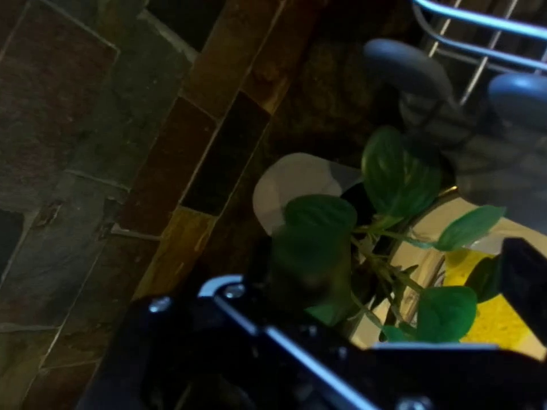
Given the surface at <522, 288> and the surface at <41, 87>, return the one closer to the camera. Return JSON.
=> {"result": "surface at <522, 288>"}
Is the surface at <322, 90> further away from the camera than the surface at <406, 303>? Return JSON.
=> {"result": true}
Please tell me the depth of the surface at <40, 72> as seen from the camera. Measure in millimeters. Return JSON.
=> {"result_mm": 210}
whats closer to the camera the tiled wall at <52, 170> or the surface at <409, 48>
Return JSON.
=> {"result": "surface at <409, 48>"}
